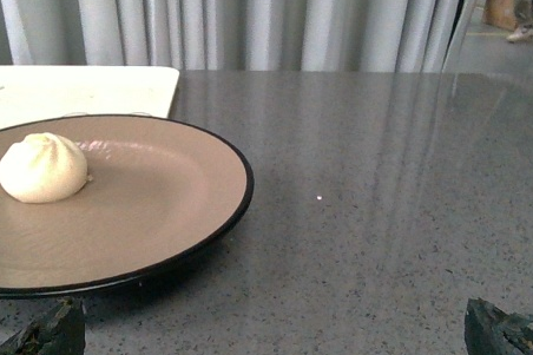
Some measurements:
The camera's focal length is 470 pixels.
Along the gripper's forward direction, how far do the fingertips have left to the plate near (170, 186)?
(1) 17.1 inches
(2) 8.7 inches
(3) 23.9 inches
(4) 12.2 inches
Answer: 2
Tell me the along-axis distance from the gripper's tips to the cream-white bun near (41, 169).
(1) 4.3 inches
(2) 2.4 inches
(3) 1.3 inches
(4) 7.8 inches
Answer: 4
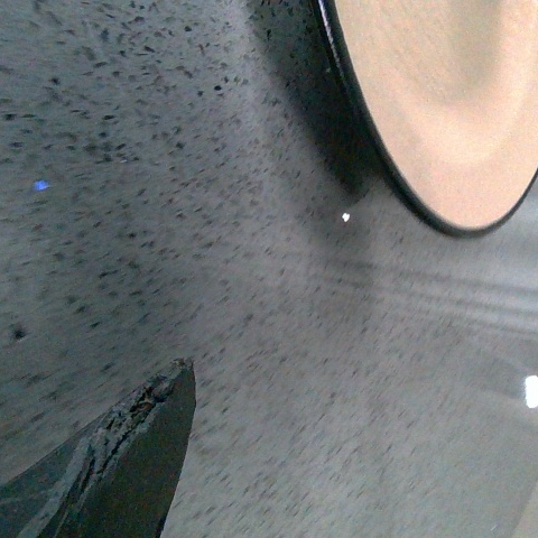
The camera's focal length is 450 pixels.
Along the gripper's forward direction, how far do the fingertips have left to the beige plate near (456, 81)?
(1) 1.5 inches
(2) 3.0 inches
(3) 10.8 inches
(4) 5.6 inches
Answer: 4
